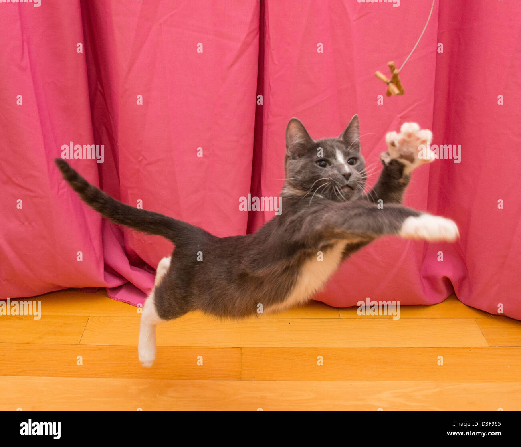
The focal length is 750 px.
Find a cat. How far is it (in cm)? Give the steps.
Location: (286, 234)
Endpoints: (155, 278), (433, 159)
Span in pixels = sqrt((433 - 155)**2 + (278 - 159)**2) = 302 px
Physical span ~ 41.0 cm
Distance = focal length * physical span / span in pixels = 750 * 41.0 / 302 = 101.8 cm
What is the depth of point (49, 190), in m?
1.451
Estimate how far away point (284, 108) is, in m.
1.410
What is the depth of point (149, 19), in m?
1.341
